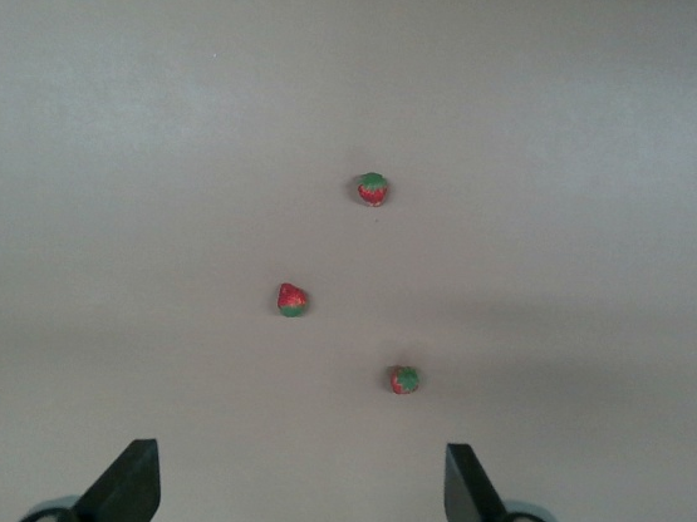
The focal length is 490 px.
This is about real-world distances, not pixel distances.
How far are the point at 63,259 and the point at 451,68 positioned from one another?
473 millimetres

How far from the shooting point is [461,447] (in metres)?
0.138

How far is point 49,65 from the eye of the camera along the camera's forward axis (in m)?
0.501

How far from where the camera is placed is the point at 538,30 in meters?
0.513

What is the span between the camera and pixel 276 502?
0.596 meters

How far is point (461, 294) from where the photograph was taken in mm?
559

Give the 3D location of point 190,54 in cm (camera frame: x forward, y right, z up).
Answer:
(50.5, -16.5, 21.4)

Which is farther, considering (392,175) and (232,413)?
(232,413)

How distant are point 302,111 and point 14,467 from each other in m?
0.552

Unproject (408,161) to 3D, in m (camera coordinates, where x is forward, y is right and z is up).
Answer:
(0.531, 0.065, 0.108)

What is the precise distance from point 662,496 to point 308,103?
649mm

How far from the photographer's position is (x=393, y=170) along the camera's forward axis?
53.2cm

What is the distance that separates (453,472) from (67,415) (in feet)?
1.915

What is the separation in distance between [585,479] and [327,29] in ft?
2.015

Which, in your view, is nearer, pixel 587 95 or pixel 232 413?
pixel 587 95

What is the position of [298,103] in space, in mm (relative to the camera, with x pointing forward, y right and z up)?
(517, -53, 166)

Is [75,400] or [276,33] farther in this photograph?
[75,400]

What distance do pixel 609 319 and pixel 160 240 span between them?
20.63 inches

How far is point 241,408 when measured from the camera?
22.59 inches

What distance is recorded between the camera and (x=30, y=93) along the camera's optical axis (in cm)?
50.5

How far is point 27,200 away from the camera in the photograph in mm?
524
